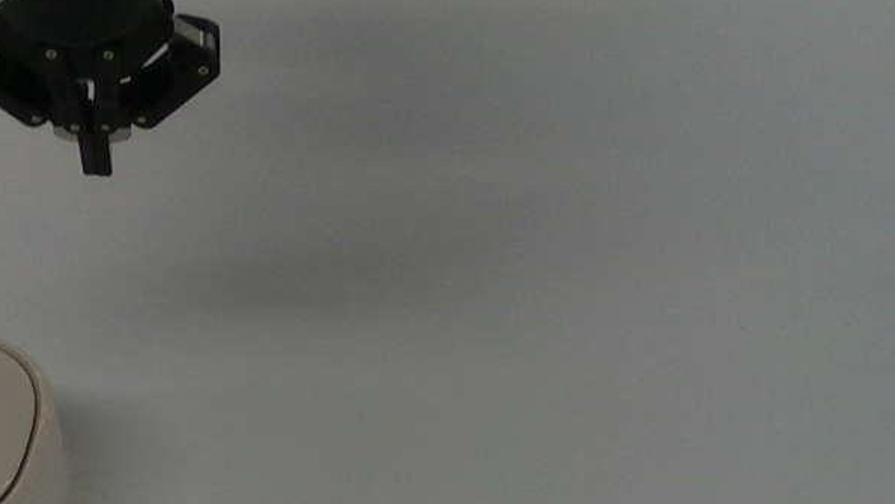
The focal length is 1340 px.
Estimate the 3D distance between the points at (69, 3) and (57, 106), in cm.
9.2
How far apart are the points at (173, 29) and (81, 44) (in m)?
0.06
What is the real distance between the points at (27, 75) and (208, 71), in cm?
9.4
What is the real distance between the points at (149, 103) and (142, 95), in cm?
1.4
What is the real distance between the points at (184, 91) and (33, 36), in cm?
8.9
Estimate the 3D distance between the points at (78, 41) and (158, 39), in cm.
5.0
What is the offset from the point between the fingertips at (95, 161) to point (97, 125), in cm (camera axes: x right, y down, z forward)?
0.7, -0.8, -4.5
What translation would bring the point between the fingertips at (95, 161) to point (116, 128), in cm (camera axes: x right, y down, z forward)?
1.6, -0.7, -4.3
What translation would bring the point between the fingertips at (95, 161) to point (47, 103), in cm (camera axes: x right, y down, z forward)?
-1.6, -1.8, -5.1
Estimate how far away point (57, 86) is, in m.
0.62
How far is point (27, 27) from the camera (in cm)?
55.8
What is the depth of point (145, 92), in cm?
64.9
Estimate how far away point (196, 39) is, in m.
0.61
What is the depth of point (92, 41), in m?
0.56
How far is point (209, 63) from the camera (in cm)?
61.2
